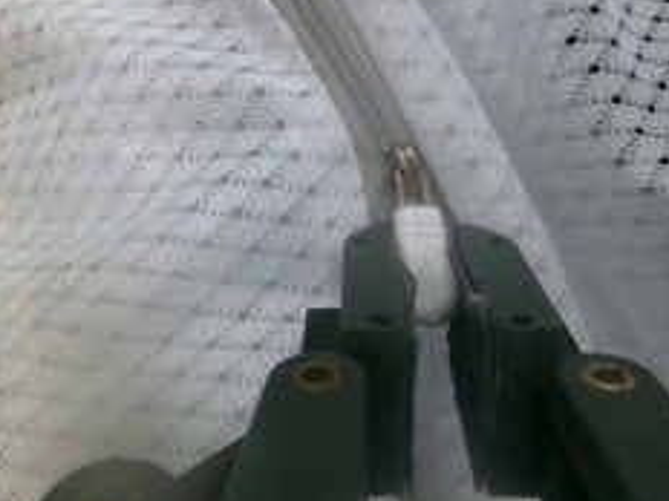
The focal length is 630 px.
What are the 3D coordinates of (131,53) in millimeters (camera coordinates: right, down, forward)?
(-44, -43, 139)

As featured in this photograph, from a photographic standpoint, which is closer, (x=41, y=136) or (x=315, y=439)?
(x=315, y=439)

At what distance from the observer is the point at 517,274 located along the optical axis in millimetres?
87

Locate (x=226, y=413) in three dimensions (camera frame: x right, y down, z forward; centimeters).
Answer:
(-2.1, 3.3, 12.7)

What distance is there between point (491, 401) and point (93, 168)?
10.4 centimetres

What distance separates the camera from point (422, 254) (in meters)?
0.10

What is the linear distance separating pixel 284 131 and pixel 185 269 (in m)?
0.04

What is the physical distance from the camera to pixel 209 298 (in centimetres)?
12.8

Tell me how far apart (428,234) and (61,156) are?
0.09 metres

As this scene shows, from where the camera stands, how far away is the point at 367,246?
0.319 ft

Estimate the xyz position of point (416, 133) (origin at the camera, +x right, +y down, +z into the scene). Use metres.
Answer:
(0.015, -0.020, 0.109)

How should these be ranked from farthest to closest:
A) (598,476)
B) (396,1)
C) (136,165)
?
(136,165) → (396,1) → (598,476)

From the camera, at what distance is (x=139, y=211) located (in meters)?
0.14

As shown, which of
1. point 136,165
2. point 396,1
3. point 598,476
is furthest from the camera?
point 136,165

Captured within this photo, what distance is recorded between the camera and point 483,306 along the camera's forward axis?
0.08 meters

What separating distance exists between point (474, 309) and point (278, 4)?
0.07 m

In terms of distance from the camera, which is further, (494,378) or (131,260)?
(131,260)

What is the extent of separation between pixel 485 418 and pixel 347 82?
6.5 cm

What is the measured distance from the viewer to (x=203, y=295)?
0.13 metres

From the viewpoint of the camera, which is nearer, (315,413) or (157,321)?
(315,413)

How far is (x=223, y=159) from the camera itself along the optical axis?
0.13 metres

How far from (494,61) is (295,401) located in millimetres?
124

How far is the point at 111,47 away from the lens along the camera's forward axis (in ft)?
0.46
